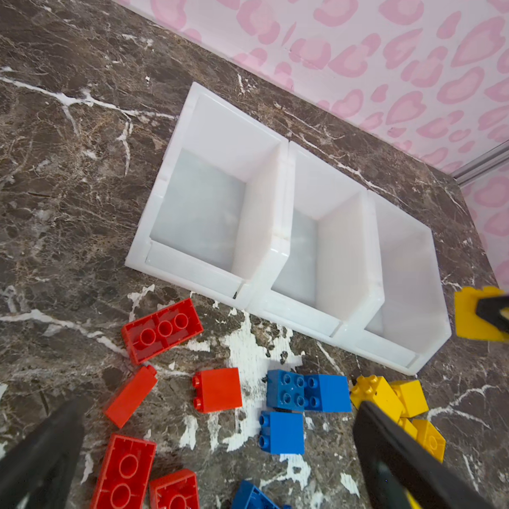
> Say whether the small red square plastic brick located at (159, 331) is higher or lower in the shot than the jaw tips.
Higher.
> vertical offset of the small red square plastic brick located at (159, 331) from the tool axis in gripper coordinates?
Down by 76 millimetres.
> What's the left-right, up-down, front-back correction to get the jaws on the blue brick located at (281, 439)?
Right by 62 millimetres, down by 172 millimetres and forward by 101 millimetres.
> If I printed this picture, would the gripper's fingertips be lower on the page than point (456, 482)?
No.
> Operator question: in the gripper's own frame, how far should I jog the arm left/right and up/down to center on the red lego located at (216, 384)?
Right by 2 millimetres and down by 124 millimetres.
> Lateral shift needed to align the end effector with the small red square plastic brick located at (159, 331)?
Left by 45 millimetres.
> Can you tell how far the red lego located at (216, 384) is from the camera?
255 millimetres.
